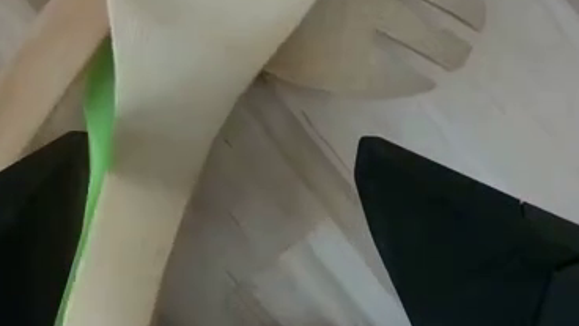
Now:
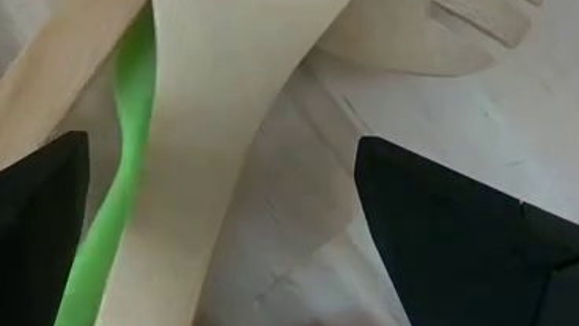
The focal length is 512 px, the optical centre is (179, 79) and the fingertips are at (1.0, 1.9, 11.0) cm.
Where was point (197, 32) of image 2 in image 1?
[152, 62]
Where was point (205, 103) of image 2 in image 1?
[160, 124]
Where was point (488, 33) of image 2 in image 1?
[428, 58]
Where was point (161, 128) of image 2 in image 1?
[121, 143]
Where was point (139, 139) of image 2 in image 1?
[104, 151]
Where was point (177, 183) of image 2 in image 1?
[135, 195]
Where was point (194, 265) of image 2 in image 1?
[153, 269]
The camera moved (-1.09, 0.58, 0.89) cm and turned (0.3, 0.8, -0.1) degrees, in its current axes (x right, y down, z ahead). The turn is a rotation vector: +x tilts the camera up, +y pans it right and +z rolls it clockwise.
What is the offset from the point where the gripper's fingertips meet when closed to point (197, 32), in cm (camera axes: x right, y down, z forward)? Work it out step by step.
Match in image 1: (152, 62)
Lens distortion: small
Corrected for the turn = (152, 62) rotated by (-0.3, -0.8, 0.1) degrees = (145, 65)
Disparity in x = 145 - 197 = -52 px
Pixels from centre = 145 - 179 = -34 px
Depth = (focal length * move right - pixels from centre * move ahead) / disparity = (512 * (-1.09) - (-34) * 0.89) / (-52) = (-558.08 - (-30.26)) / (-52) = -527.82 / (-52) = 10.2 cm
Right of the camera = (x - centre x) * depth / focal length = (197 - 179) * 10.2 / 512 = 0.4 cm
Down from the camera = (y - centre y) * depth / focal length = (32 - 79) * 10.2 / 512 = -0.9 cm
Offset = (right, down, depth) - fingertips = (0.4, -0.9, 10.2) - (1.0, 1.9, 11.0) = (-0.6, -2.8, -0.8) cm
Would the fingertips close on that exact spot? no
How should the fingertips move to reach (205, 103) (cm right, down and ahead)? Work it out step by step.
Match in image 1: (160, 124)
Lens distortion: small
Corrected for the turn = (160, 124) rotated by (-0.3, -0.8, 0.1) degrees = (153, 127)
Disparity in x = 153 - 205 = -52 px
Pixels from centre = 153 - 179 = -26 px
Depth = (focal length * move right - pixels from centre * move ahead) / disparity = (512 * (-1.09) - (-26) * 0.89) / (-52) = (-558.08 - (-23.14)) / (-52) = -534.94 / (-52) = 10.3 cm
Right of the camera = (x - centre x) * depth / focal length = (205 - 179) * 10.3 / 512 = 0.5 cm
Down from the camera = (y - centre y) * depth / focal length = (103 - 79) * 10.3 / 512 = 0.5 cm
Offset = (right, down, depth) - fingertips = (0.5, 0.5, 10.3) - (1.0, 1.9, 11.0) = (-0.5, -1.4, -0.7) cm
Would the fingertips close on that exact spot? maybe
